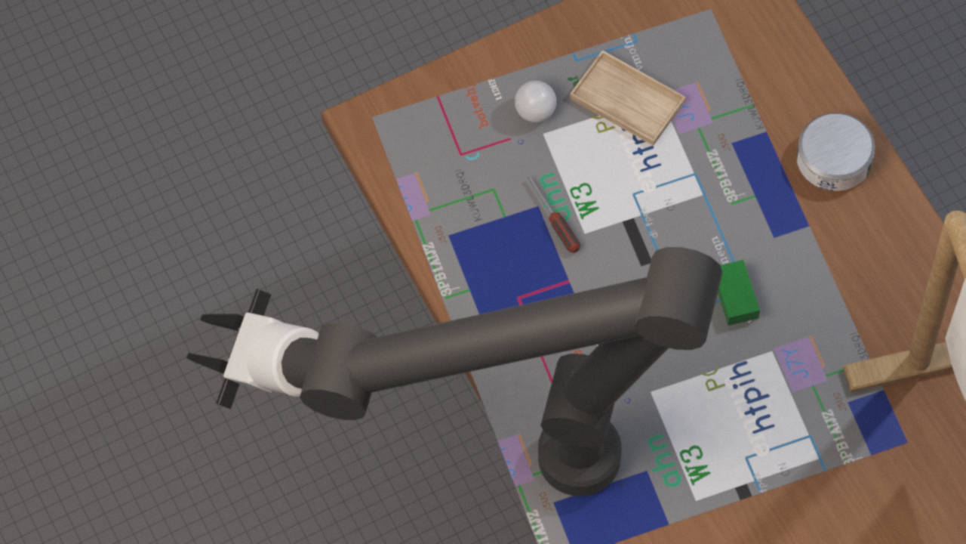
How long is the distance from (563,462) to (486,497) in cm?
84.9

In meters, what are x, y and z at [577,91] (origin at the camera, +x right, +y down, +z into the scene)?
(0.107, -0.204, 3.368)

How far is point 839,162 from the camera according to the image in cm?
328.7

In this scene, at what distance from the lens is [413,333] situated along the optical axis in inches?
113.32

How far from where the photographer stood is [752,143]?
10.952 ft

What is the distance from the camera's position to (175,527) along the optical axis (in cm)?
396.4

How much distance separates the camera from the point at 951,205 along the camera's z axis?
4154 mm

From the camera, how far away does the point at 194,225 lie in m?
4.161

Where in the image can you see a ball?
[535,101]

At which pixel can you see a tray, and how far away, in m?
[627,97], 3.364 m

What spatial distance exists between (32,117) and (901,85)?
1242 mm

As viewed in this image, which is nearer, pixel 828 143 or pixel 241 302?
pixel 828 143

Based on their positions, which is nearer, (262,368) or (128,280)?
(262,368)

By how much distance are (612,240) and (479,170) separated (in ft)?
0.565

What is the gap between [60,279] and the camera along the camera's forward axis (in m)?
4.128

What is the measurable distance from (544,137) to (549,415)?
45.2 centimetres

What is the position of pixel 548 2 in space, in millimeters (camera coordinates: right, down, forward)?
(95, -391, 4310)

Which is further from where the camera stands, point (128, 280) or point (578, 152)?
point (128, 280)

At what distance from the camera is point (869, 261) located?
10.736ft
